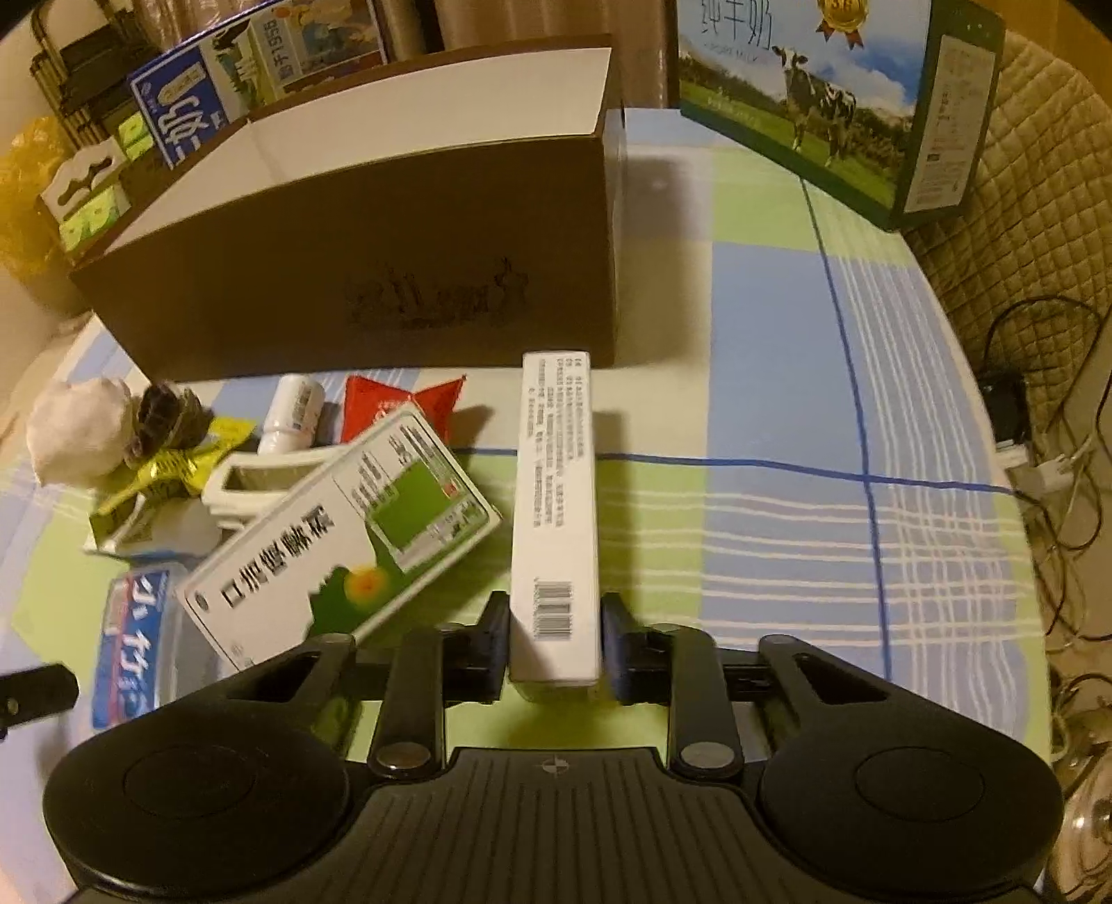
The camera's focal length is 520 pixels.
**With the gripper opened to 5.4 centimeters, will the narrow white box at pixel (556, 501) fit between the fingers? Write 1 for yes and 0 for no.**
1

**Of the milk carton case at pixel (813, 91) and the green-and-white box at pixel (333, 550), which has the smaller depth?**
the green-and-white box

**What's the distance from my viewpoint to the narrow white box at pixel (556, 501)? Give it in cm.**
14.8 centimeters

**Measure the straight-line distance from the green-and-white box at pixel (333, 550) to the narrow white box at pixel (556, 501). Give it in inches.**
3.2 inches

